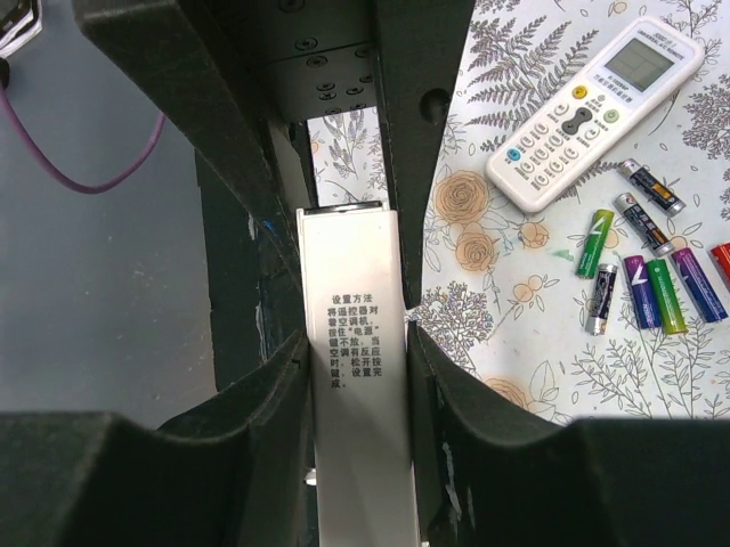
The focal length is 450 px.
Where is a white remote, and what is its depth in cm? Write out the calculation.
Pixel: (637, 71)
Edges: (568, 83), (618, 138)
Size in pixels = sqrt((618 - 568)^2 + (138 - 83)^2) = 74 px
True size ≈ 4.7 cm
Distance from the camera = focal length * true size / size in pixels = 450 * 4.7 / 74 = 28.6 cm
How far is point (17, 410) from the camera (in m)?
0.501
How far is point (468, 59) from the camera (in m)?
0.333
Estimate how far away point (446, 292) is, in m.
0.313
